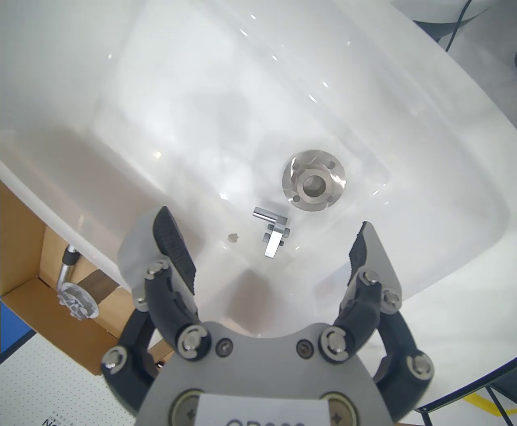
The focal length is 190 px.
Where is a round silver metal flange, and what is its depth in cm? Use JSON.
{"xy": [312, 186], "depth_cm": 17.3}
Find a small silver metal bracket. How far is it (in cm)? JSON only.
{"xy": [274, 233], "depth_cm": 19.3}
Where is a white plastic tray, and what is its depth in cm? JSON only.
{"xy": [445, 120], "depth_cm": 13.9}
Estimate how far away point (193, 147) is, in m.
0.19
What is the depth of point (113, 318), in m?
0.32
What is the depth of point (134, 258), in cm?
8.7
